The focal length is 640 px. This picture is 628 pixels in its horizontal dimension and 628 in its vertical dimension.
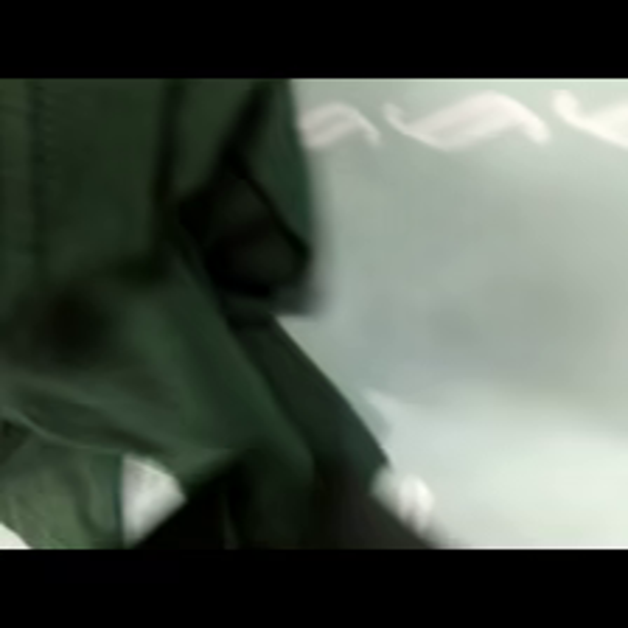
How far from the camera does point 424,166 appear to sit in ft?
0.452

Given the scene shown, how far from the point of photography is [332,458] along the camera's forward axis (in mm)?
177

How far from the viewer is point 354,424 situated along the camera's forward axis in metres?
0.174

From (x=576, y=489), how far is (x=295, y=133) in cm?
10.4

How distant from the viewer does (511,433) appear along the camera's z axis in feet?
0.493

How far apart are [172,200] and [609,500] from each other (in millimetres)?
124

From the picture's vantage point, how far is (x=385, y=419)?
0.169m

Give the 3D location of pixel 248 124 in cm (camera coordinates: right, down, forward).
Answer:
(-0.6, -5.3, 15.0)

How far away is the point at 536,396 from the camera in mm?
143

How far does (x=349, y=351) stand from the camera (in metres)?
0.168

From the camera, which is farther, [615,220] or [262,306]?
[262,306]

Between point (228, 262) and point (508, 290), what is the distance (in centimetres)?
7.0

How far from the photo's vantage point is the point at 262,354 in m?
0.174

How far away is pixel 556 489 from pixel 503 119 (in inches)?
3.28

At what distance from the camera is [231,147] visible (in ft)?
0.504

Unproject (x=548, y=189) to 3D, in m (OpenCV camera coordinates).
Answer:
(0.054, -0.031, 0.126)

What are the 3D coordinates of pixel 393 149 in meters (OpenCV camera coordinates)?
(0.027, -0.044, 0.140)

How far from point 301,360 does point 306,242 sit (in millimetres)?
33

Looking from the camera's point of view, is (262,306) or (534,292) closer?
(534,292)
